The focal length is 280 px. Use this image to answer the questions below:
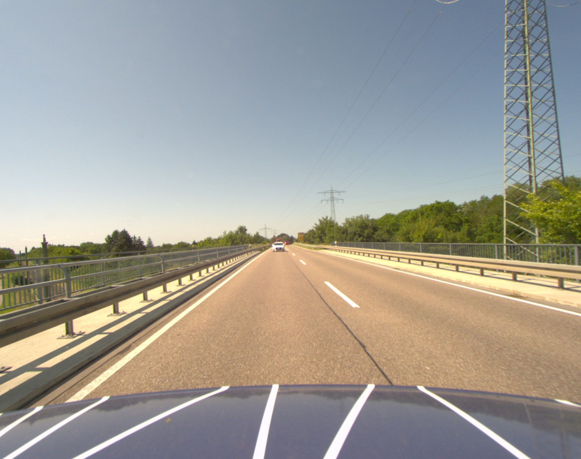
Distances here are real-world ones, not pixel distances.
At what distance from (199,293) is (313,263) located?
34.8 ft

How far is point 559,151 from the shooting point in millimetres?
25571

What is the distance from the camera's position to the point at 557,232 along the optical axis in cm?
1246

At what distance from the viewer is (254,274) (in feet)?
46.6

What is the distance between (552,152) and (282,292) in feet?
98.1

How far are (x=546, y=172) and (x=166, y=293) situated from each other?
31056 mm

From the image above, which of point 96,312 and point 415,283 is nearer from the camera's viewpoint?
point 96,312

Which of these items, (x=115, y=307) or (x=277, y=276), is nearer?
(x=115, y=307)

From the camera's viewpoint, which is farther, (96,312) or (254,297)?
(254,297)

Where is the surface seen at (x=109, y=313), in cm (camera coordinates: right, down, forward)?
(-335, 155, 497)

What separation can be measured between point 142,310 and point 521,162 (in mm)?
33915

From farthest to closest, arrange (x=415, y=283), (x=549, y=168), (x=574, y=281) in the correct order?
(x=549, y=168)
(x=415, y=283)
(x=574, y=281)

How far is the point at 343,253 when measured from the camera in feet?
86.9

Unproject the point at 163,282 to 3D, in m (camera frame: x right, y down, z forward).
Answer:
(-3.44, 1.44, 7.39)

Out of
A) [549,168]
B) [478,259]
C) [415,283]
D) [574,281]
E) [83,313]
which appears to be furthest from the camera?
[549,168]

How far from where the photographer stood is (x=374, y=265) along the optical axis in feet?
52.6

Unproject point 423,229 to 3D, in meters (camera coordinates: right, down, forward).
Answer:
(12.61, 0.01, 27.95)

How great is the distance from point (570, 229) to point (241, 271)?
558 inches

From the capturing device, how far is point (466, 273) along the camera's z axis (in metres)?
11.0

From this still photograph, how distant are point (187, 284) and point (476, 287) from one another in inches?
391

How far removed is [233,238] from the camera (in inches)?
2314

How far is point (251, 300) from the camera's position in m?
7.97

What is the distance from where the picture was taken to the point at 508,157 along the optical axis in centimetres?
2781
